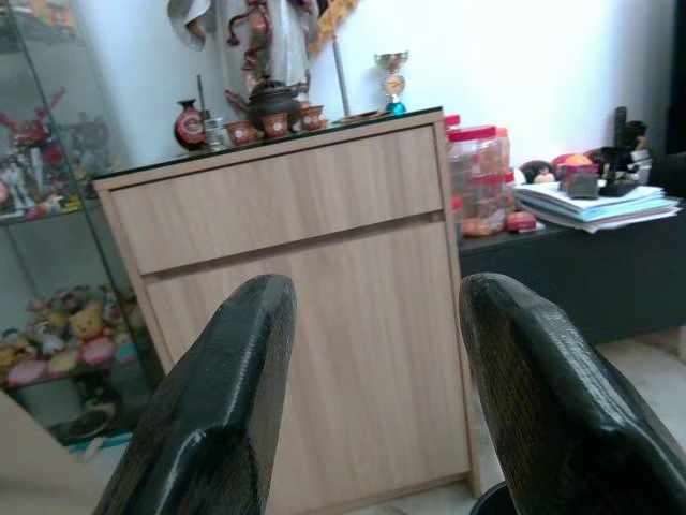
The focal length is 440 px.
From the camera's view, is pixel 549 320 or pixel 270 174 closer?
pixel 549 320

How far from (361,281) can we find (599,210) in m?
0.58

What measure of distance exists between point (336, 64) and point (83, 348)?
99.9cm

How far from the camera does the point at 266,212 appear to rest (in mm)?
748

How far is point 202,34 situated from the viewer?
1.01m

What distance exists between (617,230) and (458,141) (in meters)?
0.43

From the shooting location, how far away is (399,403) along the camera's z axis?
0.90m

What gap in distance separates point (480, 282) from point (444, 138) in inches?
27.85

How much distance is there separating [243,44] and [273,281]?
100.7 centimetres

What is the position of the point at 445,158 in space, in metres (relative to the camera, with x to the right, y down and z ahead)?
(0.171, -0.170, 0.763)

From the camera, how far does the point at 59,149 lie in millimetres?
1116

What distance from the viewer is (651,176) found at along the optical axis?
1.15 metres

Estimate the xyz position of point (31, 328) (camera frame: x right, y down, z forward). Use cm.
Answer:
(-86.6, 20.2, 118.9)

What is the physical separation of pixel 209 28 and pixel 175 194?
1.805 feet

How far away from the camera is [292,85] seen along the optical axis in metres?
0.98

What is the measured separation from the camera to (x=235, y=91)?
100.5cm

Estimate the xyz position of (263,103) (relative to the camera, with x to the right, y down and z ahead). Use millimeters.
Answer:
(-156, -281, 807)

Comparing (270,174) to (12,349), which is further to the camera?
(12,349)

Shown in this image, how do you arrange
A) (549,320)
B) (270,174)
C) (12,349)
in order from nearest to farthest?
(549,320)
(270,174)
(12,349)

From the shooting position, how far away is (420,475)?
961mm

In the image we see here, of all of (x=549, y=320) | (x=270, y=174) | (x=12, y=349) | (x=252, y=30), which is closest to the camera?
(x=549, y=320)

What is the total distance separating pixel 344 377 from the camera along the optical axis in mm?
864
